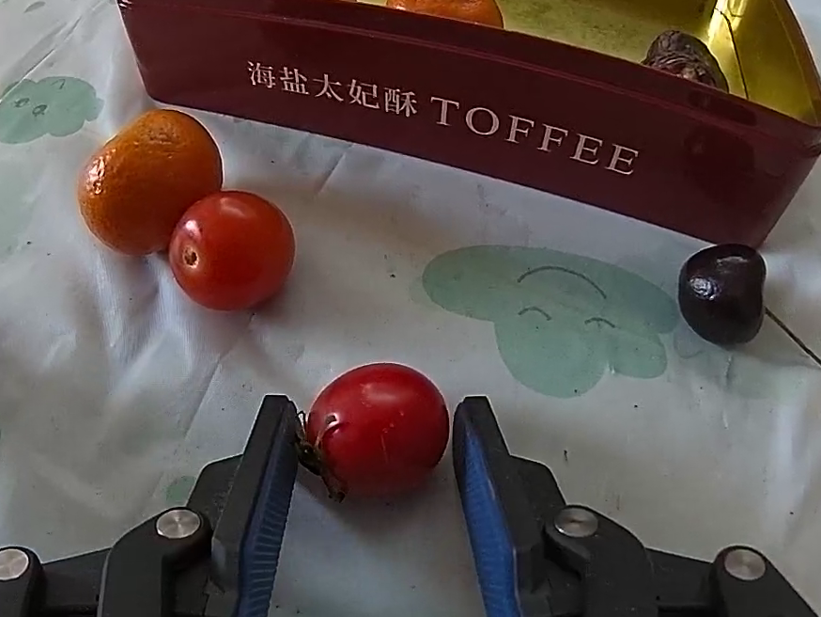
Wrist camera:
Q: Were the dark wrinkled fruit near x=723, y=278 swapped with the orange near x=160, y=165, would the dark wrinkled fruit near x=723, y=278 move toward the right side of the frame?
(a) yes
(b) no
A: (b)
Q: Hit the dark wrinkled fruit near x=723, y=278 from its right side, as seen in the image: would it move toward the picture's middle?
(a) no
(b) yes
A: (b)
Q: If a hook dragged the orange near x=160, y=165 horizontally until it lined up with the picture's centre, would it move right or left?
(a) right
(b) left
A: (a)
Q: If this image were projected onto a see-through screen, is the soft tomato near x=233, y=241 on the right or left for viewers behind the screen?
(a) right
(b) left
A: (a)
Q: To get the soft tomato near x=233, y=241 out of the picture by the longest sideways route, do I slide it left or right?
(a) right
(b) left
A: (a)
